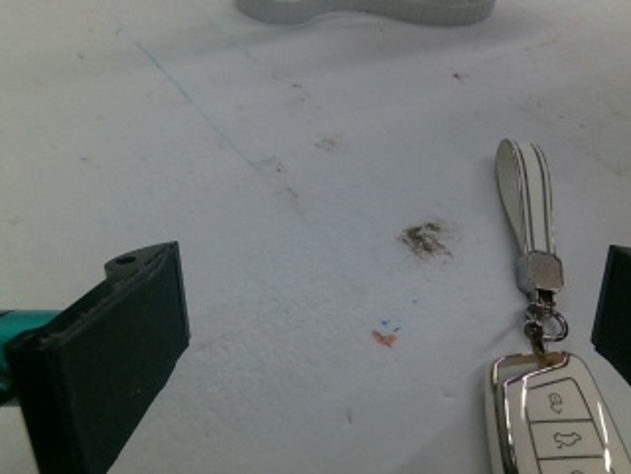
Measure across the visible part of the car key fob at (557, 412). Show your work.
Actual span ≈ 3.8 cm
Endpoints: (486, 412), (608, 412)
Span in pixels = 608 - 486 = 122 px
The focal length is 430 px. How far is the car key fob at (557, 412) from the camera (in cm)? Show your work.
Depth = focal length * actual span / span in pixels = 430 * 3.8 / 122 = 13.4 cm
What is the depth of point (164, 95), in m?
0.23
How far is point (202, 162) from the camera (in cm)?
20.1
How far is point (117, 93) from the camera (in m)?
0.22
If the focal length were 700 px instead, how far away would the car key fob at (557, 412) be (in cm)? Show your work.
Depth = focal length * actual span / span in pixels = 700 * 3.8 / 122 = 21.8 cm
